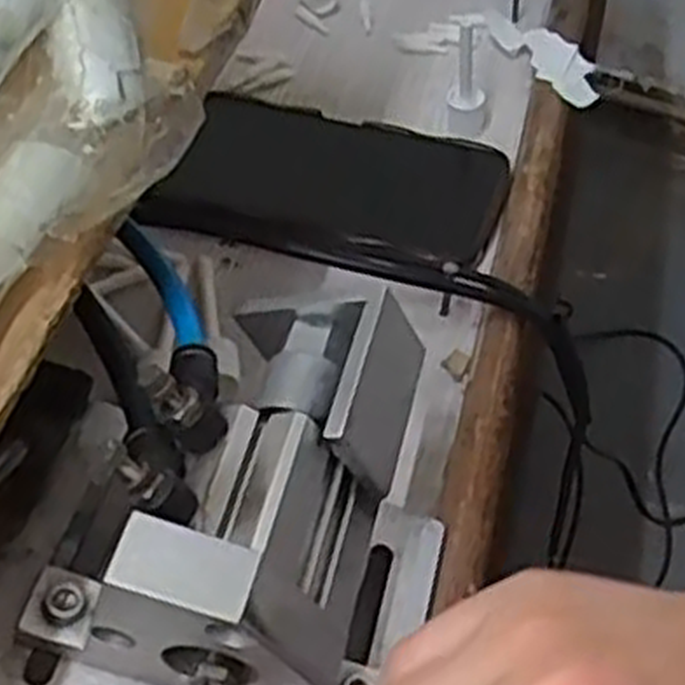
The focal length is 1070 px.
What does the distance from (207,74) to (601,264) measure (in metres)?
1.186

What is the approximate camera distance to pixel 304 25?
0.611 m

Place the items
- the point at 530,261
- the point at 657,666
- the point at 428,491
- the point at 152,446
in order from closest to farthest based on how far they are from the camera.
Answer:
1. the point at 657,666
2. the point at 152,446
3. the point at 428,491
4. the point at 530,261

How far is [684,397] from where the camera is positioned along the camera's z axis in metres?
1.383

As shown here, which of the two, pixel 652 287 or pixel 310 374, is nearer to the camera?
pixel 310 374

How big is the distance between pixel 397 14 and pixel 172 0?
0.261 m

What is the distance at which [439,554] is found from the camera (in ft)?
1.267

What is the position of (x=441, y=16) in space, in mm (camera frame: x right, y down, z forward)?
(56, -185, 600)

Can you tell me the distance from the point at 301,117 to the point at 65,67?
22.8 centimetres

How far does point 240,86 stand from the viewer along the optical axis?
1.882 feet

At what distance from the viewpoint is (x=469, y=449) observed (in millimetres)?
418

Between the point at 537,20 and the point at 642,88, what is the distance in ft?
3.537

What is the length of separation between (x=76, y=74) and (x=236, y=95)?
0.759 feet

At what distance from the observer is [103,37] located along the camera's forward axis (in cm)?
34.7

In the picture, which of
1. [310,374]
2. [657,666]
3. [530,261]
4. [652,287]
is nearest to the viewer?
[657,666]

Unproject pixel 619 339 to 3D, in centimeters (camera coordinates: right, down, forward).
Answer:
(36.9, -0.3, 140.6)

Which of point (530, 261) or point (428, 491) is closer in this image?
point (428, 491)

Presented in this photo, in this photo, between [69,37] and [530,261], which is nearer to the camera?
[69,37]

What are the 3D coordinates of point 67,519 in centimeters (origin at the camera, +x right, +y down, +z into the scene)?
(-8.6, 5.6, 35.6)

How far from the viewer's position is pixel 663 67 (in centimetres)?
155.1

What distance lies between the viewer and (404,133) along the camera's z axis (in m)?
0.539

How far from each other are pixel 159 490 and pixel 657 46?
141.7 centimetres

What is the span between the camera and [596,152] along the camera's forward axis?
5.182ft
